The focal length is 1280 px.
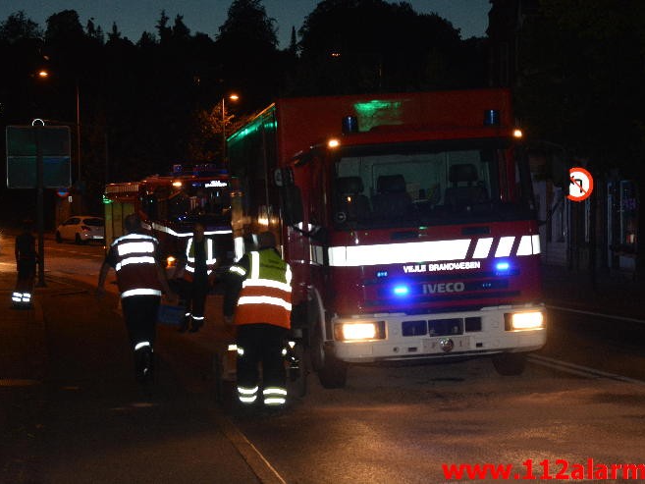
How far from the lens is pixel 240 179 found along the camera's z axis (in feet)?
58.2

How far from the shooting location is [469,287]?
40.4 feet

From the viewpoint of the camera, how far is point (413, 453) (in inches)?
357

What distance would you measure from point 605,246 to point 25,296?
63.2 feet

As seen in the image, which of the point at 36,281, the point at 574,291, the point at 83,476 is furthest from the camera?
the point at 36,281

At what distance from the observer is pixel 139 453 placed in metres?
9.34

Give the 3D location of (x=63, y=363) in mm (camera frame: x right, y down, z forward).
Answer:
(-3126, 1468, 15465)

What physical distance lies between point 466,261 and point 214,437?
3.42 metres

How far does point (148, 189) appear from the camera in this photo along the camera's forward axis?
3128 centimetres

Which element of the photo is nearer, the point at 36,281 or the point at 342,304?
the point at 342,304

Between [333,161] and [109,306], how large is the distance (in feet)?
46.4

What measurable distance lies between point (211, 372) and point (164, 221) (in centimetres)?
1577

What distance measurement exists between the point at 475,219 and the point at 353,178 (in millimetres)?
1234

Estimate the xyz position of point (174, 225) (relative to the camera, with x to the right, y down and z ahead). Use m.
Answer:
(-3.39, -0.38, 29.28)

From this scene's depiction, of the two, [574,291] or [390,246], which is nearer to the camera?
[390,246]

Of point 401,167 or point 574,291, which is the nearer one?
point 401,167

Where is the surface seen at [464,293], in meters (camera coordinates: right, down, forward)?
(1.37, 0.49, 12.31)

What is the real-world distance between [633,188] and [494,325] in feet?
80.2

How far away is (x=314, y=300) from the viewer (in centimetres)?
1298

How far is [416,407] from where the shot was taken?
11364 millimetres

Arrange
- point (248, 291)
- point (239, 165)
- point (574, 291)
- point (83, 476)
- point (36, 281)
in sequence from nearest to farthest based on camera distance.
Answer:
1. point (83, 476)
2. point (248, 291)
3. point (239, 165)
4. point (574, 291)
5. point (36, 281)

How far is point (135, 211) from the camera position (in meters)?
33.6

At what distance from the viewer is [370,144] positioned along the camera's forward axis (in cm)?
1231
